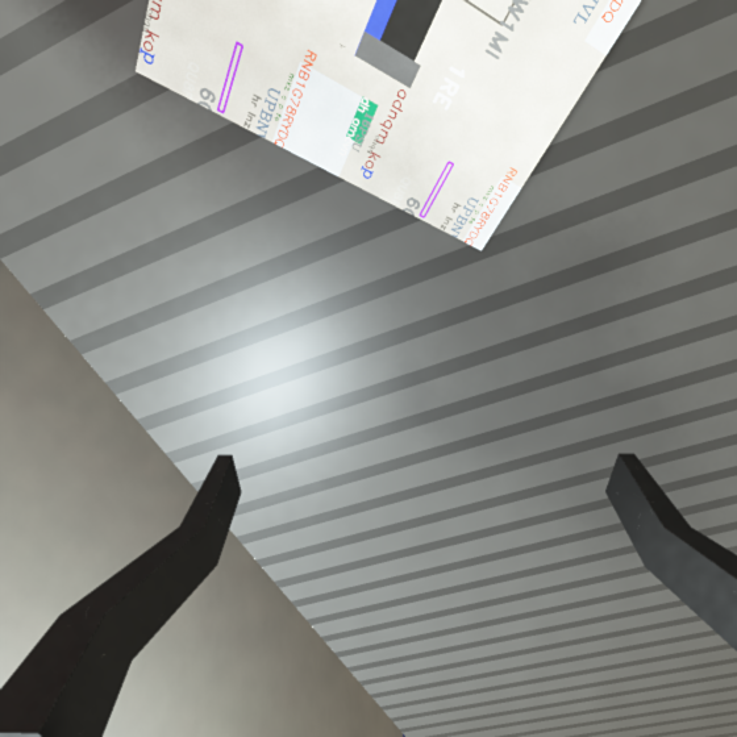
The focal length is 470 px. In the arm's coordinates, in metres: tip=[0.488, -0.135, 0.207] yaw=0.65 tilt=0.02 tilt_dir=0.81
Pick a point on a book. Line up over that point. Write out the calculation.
Book: at (394, 87)
Going straight down, the gripper lands at: (395, 278)
Error right in the image ≈ -0.002 m
Error up in the image ≈ 0.091 m
Image right, in the arm's axes = (cos(yaw), sin(yaw)) = (cos(0.65), sin(0.65)) = (0.796, 0.605)
Image up, in the arm's axes = (-sin(yaw), cos(yaw)) = (-0.605, 0.796)
Move = error right · image right + error up · image up = -0.002 · (0.796, 0.605) + 0.091 · (-0.605, 0.796) = (-0.057, 0.071) m
New position = tip + move = (0.488, -0.135) + (-0.057, 0.071) = (0.431, -0.064) m
Distance to move = √((-0.057)² + 0.071²) = 0.091 m
Already lined up (within 0.02 m)? 0.091 ≥ 0.02, so no
